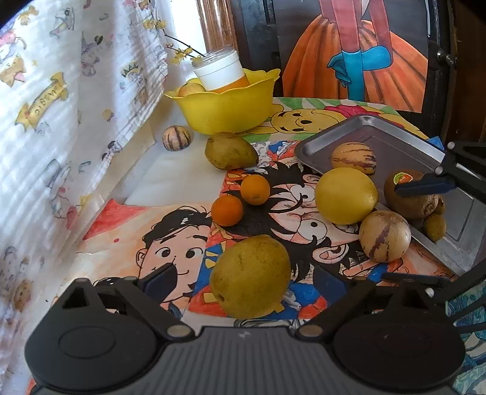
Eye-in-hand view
The segment joining the tray @ column 379, row 133 and the kiwi @ column 407, row 200 has a length of 201 millimeters.
Width-wise, the small striped melon comes in at 53 millimeters.
The actual distance between the yellow bowl @ column 225, row 109 and the lemon @ column 346, row 196 is close to 244 millimeters.
Seen from the camera, of the big yellow-green pear and the kiwi the further one is the kiwi.
